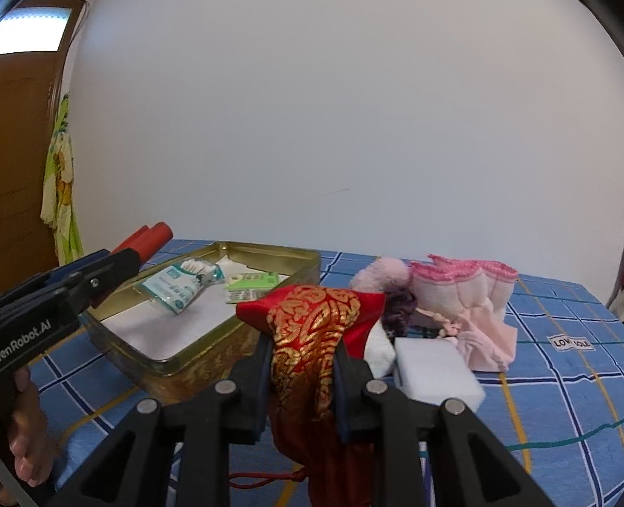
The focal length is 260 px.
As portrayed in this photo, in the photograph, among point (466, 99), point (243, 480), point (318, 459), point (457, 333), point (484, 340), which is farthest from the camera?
point (466, 99)

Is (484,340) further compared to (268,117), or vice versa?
(268,117)

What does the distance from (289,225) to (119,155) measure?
715 millimetres

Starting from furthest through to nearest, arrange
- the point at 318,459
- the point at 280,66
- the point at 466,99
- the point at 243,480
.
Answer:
the point at 280,66
the point at 466,99
the point at 243,480
the point at 318,459

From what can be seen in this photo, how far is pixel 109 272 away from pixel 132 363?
0.09m

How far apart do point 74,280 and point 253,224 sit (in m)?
0.54

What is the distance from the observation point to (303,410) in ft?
0.28

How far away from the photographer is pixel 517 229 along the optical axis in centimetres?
42.6

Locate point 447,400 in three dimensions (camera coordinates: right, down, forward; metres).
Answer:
(0.043, 0.044, 0.064)

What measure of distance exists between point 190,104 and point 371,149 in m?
0.49

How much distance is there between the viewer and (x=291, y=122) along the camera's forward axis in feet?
1.70

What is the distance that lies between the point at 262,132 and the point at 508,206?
0.56m

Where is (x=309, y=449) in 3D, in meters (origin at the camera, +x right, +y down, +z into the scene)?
(0.000, 0.077, 0.082)

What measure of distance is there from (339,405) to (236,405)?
0.107ft

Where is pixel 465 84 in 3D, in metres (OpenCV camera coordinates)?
(0.312, -0.347, 0.378)

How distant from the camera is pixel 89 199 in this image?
0.84 metres

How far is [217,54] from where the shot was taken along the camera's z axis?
50.6 centimetres

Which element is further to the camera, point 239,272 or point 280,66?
point 280,66

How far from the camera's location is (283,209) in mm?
583

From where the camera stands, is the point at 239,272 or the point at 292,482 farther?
the point at 239,272

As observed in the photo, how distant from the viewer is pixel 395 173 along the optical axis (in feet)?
1.59

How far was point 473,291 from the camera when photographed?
21.0 cm

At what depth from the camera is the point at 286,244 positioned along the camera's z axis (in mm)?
605
